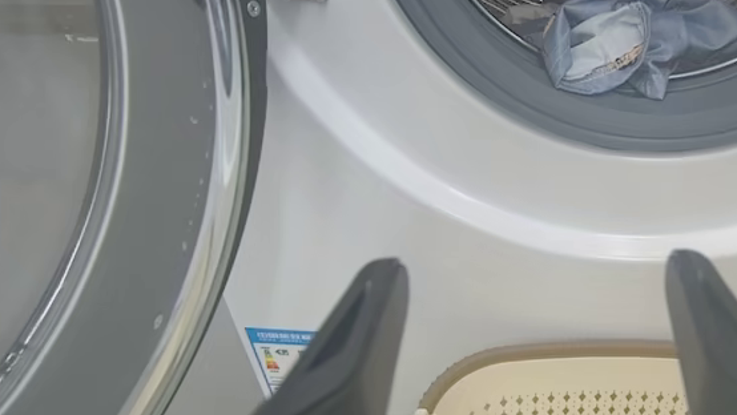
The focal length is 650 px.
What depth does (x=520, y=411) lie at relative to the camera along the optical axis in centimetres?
49.8

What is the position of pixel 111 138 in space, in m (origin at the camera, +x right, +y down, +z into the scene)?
(-0.085, -0.024, 0.252)

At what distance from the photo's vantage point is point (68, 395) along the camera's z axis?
0.232 meters

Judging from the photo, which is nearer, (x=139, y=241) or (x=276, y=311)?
(x=139, y=241)

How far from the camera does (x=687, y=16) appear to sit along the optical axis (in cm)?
40.1

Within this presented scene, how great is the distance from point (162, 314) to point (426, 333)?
296 millimetres

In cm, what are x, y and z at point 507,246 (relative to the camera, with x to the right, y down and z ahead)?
(8.9, 2.7, 42.2)

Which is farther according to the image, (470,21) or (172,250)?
(470,21)

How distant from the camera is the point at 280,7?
363 mm

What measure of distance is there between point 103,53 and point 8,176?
0.164 feet

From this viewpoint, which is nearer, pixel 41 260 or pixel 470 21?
pixel 41 260

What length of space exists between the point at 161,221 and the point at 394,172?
7.38 inches

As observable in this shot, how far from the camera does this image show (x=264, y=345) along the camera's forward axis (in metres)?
0.543

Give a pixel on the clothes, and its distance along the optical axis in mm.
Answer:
[635, 41], 391 mm

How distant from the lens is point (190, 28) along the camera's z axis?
207 mm

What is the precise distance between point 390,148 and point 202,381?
1.178 feet

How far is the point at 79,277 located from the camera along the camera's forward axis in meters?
0.259

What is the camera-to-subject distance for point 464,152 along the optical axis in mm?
401
